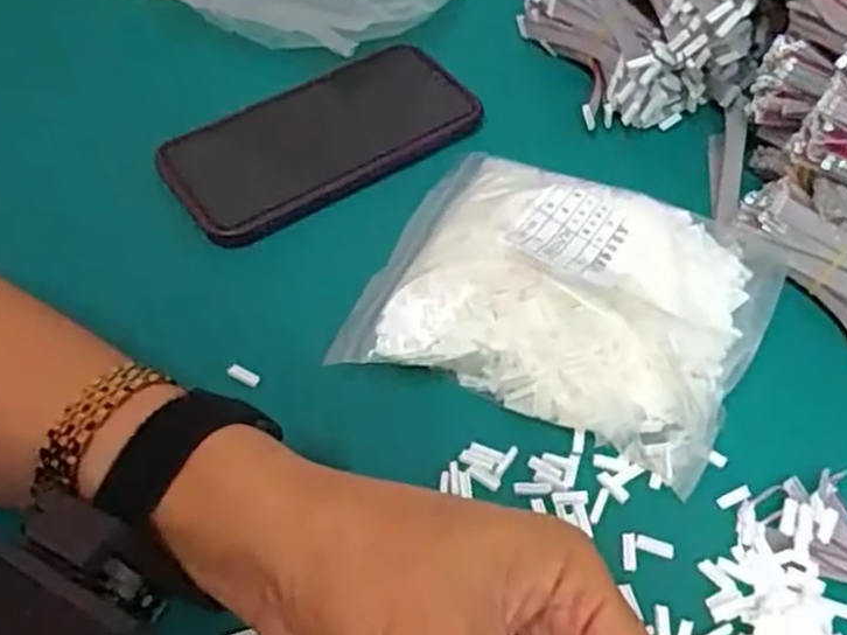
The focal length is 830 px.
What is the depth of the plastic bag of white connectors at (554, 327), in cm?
35.3
